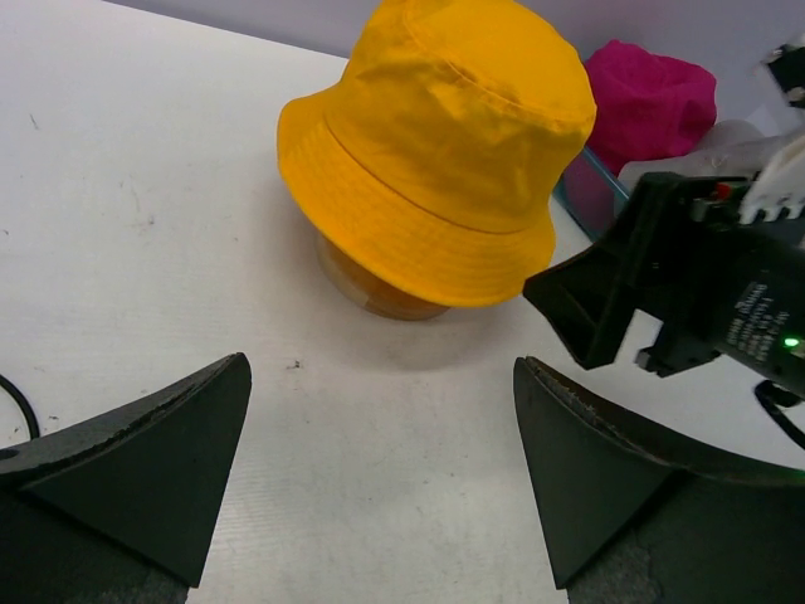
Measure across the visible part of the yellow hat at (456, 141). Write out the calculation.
Physical span: about 19.0 cm
Edge pixels: (351, 256), (557, 34)
Span in the image = sqrt((557 - 351)^2 + (256 - 34)^2) = 303 px
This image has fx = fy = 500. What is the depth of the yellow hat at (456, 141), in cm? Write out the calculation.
Depth = focal length * physical span / span in the image = 500 * 19.0 / 303 = 31.4 cm
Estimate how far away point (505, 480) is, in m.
0.40
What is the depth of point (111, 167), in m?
0.41
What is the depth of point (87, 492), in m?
0.07
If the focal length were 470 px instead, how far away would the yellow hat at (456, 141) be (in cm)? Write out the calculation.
Depth = focal length * physical span / span in the image = 470 * 19.0 / 303 = 29.5 cm
